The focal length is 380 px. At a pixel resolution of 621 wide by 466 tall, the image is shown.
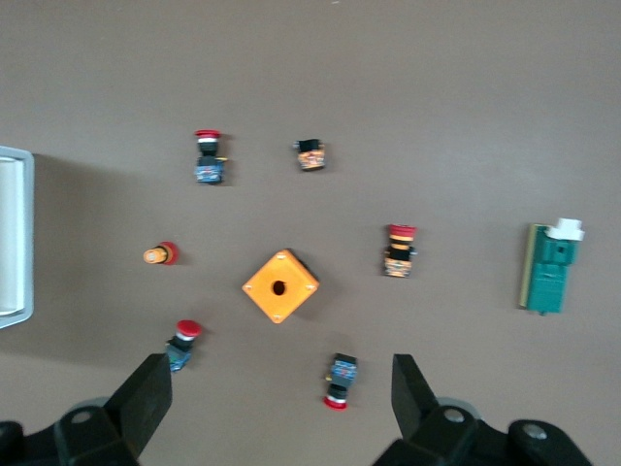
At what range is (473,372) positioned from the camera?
56.7 cm

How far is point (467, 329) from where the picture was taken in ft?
1.849

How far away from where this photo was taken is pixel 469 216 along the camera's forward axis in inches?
21.72

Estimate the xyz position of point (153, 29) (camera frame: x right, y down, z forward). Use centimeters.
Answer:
(-25.1, -32.7, 58.7)

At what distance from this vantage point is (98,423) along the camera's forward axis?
0.104 metres

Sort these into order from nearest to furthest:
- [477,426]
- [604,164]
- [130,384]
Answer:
1. [477,426]
2. [130,384]
3. [604,164]

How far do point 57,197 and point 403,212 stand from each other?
1.870ft

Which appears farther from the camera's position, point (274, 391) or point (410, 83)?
point (274, 391)

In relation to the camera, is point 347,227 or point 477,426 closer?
point 477,426

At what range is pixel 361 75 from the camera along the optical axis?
0.555 meters

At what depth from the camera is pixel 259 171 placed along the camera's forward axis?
0.584m

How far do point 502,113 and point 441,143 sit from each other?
0.093 m

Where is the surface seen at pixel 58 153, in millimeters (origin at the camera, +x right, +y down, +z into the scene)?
(-425, -140, 623)

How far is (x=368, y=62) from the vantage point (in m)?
0.552

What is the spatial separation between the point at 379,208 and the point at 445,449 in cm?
48.9

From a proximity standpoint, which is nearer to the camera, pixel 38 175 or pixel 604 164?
pixel 604 164

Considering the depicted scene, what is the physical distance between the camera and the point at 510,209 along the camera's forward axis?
0.544 metres

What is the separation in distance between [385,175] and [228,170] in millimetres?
243

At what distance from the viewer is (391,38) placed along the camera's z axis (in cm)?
54.6

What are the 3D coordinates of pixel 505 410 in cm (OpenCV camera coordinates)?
(29.1, 26.2, 56.6)

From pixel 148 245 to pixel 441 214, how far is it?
1.525ft

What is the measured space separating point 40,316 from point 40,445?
68.5 centimetres

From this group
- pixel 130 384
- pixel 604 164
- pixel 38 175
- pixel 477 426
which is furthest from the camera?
pixel 38 175
